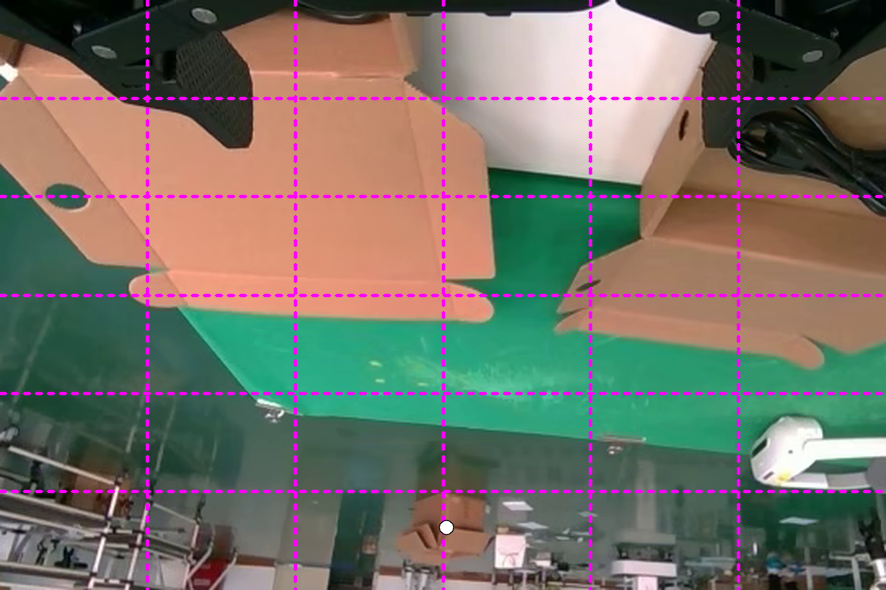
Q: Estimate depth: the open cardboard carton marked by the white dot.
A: 403 centimetres
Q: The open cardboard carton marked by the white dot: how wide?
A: 52 centimetres
